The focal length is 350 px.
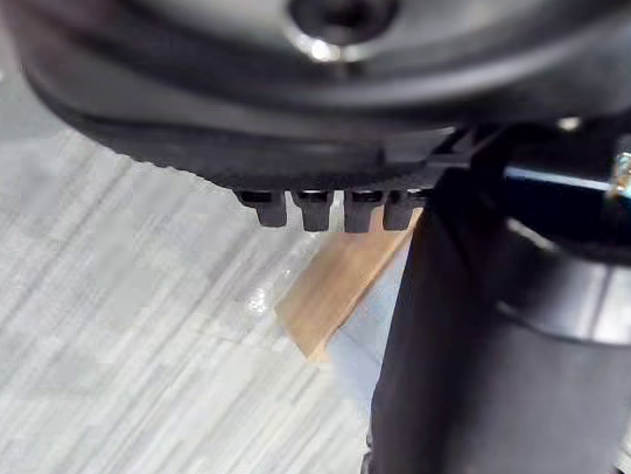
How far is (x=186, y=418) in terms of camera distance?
3.591 ft

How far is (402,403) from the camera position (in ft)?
0.180

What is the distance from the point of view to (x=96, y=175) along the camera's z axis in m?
0.666

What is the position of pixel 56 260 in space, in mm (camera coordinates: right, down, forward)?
(-492, 47, 697)

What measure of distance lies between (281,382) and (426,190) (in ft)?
4.322

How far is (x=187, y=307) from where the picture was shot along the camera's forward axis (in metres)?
0.902

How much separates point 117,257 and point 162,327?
0.233 meters

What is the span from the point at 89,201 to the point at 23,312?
0.859 ft

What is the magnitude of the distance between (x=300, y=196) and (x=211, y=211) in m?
0.720

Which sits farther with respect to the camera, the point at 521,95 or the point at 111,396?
the point at 111,396

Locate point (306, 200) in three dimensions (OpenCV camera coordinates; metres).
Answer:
(-0.003, -0.014, 0.138)

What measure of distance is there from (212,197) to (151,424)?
0.719 metres

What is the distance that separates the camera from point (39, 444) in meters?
0.867

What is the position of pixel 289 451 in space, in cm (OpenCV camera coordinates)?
(-11.5, 97.8, 156.8)

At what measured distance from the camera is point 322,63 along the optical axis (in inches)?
1.72

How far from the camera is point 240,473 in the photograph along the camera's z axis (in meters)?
1.425

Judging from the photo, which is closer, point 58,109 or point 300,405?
point 58,109

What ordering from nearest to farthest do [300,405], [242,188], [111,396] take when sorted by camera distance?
1. [242,188]
2. [111,396]
3. [300,405]

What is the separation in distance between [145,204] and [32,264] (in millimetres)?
222

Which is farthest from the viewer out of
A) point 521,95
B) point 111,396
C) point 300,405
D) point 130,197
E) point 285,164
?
point 300,405

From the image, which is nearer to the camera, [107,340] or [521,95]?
[521,95]

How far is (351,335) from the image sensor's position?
814mm

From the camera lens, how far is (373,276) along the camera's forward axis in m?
0.827
